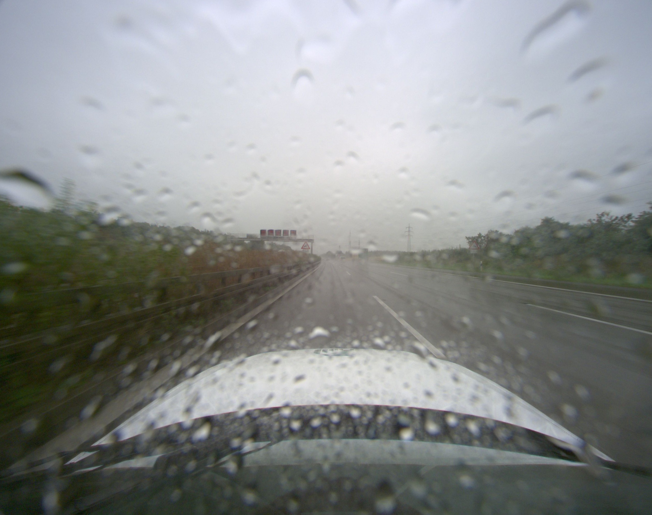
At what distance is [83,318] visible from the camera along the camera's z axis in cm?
305

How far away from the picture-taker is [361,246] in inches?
2454

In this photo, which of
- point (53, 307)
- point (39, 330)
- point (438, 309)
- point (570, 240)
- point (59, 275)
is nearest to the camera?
point (39, 330)

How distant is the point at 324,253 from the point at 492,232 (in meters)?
21.4

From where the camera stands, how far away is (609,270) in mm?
15173

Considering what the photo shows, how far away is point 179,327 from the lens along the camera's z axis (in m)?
4.74

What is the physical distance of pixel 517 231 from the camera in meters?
26.8

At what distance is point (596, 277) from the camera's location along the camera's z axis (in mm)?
13967

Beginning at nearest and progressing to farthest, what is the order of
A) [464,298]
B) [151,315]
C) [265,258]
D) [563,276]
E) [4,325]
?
1. [4,325]
2. [151,315]
3. [265,258]
4. [563,276]
5. [464,298]

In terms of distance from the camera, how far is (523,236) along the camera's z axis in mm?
24849

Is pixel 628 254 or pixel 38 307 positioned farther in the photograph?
pixel 628 254

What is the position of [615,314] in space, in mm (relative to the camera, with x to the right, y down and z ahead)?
(6908, 1389, 5912)

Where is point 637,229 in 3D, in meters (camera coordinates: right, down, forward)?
(19.91, -1.73, 15.84)

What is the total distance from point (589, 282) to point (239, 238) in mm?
60276

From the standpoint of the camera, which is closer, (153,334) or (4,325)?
(4,325)

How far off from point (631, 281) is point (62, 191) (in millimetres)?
19811

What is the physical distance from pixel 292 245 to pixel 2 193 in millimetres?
28113

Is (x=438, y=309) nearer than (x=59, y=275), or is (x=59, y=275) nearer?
(x=59, y=275)

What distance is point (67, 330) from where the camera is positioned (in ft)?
9.15

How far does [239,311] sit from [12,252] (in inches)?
189

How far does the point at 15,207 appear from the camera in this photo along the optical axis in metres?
23.4

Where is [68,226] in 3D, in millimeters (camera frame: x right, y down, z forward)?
(-3010, -336, 2797)

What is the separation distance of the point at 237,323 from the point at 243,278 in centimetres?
403
